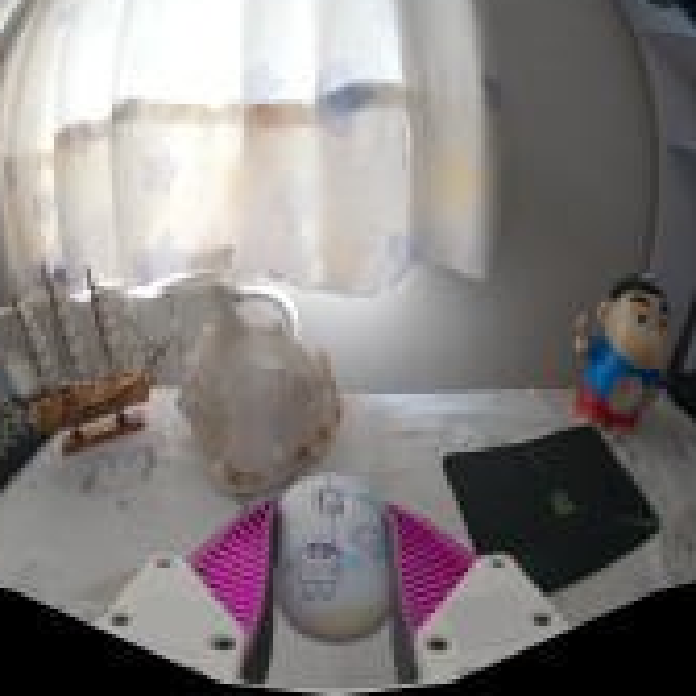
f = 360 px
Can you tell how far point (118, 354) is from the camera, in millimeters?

The camera is 372 mm from point (118, 354).

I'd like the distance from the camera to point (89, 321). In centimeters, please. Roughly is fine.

I'd estimate 59 cm.

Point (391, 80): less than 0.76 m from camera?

Yes.

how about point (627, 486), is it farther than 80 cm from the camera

No.

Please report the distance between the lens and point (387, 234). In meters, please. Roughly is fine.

Looks like 0.51 m.

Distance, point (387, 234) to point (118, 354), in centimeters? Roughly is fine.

40 cm

